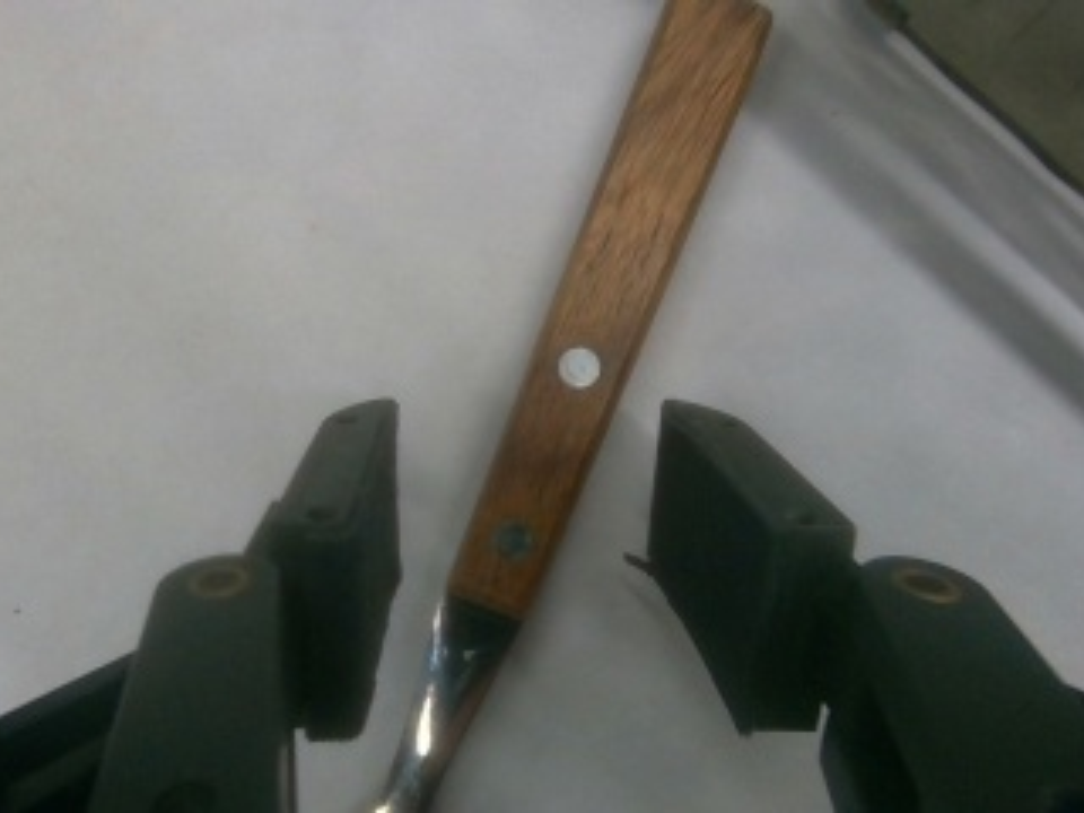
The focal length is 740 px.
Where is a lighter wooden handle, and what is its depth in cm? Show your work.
Position in the image: (706, 42)
Endpoints: (559, 282), (650, 318)
Span in pixels = sqrt((650 - 559)^2 + (318 - 282)^2) = 98 px
Actual span ≈ 1.4 cm
Distance from the camera = focal length * actual span / span in pixels = 740 * 1.4 / 98 = 10.6 cm
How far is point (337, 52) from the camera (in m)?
0.123
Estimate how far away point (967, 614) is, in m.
0.061
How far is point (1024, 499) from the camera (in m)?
0.113
